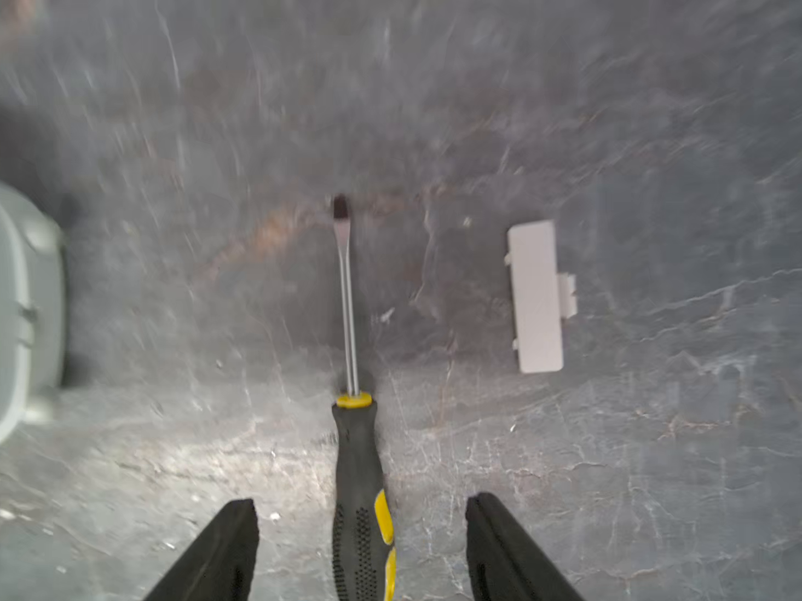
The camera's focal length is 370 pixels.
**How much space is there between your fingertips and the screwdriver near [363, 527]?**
The straight-line distance between the gripper tips and the screwdriver near [363, 527] is 50 millimeters.

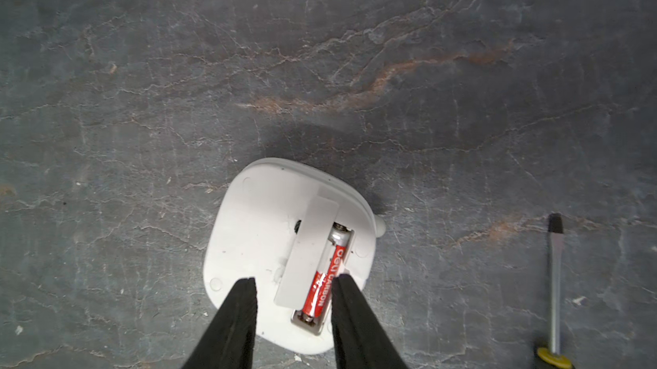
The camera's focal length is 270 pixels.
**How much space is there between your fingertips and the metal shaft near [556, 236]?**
The straight-line distance between the gripper tips and the metal shaft near [556, 236] is 165 millimeters.

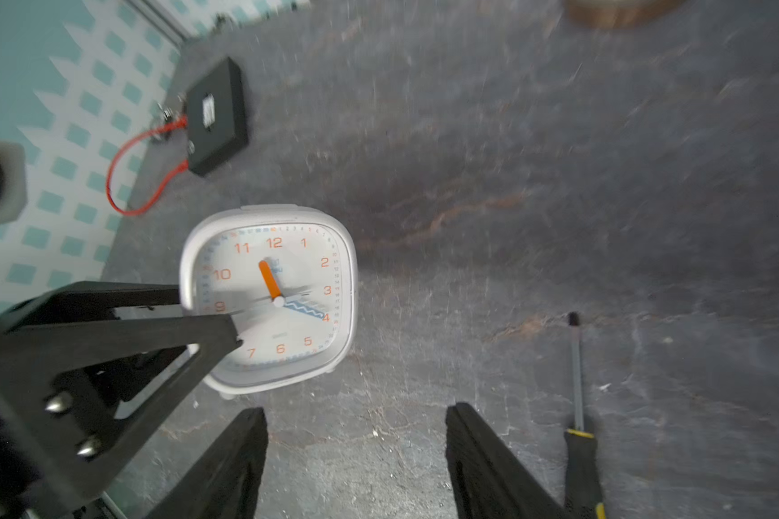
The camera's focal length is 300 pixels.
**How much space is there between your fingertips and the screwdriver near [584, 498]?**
The straight-line distance between the gripper tips and the screwdriver near [584, 498] is 188 millimeters.

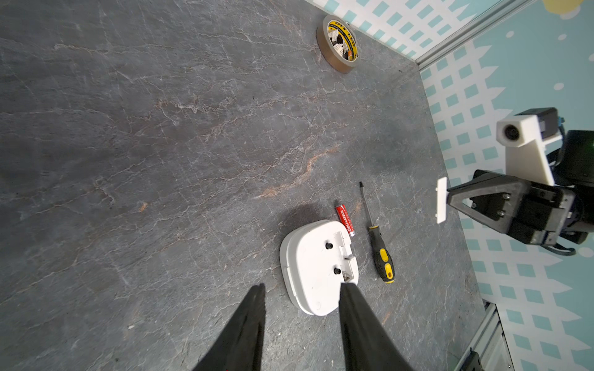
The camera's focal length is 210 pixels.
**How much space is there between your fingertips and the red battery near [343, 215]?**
The straight-line distance between the gripper tips and the red battery near [343, 215] is 228 millimeters.

